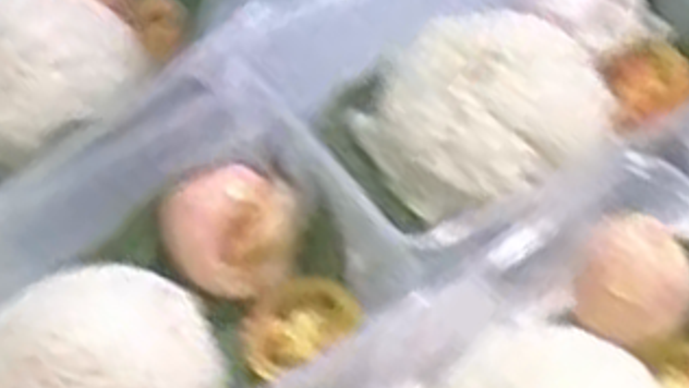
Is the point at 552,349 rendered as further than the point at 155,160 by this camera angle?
No

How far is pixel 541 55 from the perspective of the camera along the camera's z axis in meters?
0.561

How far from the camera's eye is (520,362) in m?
0.493

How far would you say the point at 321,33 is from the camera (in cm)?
58.6

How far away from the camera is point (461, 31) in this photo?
56.8 centimetres

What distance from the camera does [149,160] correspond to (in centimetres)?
56.1

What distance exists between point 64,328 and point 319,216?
0.101 meters

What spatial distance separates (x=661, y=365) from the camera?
0.545 meters

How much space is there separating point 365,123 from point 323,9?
0.156ft

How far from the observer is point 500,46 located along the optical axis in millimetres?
559

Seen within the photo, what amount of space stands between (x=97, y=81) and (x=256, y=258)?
99 millimetres

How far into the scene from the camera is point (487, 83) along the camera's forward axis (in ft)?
1.813

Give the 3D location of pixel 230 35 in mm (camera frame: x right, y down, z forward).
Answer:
(-42, -58, 570)

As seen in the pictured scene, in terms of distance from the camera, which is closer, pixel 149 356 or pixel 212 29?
pixel 149 356

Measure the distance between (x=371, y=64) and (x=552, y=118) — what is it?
0.287 feet

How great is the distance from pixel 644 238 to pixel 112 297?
182mm

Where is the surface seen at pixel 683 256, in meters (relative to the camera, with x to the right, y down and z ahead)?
(0.114, 0.021, 0.528)

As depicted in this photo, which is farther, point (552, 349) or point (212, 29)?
point (212, 29)

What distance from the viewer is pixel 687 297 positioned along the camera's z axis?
524mm

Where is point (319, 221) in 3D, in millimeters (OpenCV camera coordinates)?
(-9, 10, 545)

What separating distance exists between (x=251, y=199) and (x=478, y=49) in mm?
98
